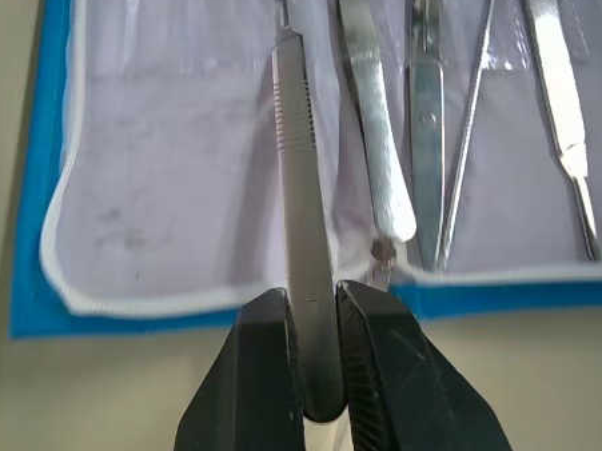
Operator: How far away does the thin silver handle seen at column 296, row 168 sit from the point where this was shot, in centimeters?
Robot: 11.8 centimeters.
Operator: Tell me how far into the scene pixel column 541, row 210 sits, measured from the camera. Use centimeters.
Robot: Maybe 14.1 centimeters.
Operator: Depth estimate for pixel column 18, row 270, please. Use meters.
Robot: Looks like 0.125 meters.
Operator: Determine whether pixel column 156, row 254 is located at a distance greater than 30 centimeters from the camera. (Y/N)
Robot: N
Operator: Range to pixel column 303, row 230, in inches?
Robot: I'd estimate 4.3 inches.
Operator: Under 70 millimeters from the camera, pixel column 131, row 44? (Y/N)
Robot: N
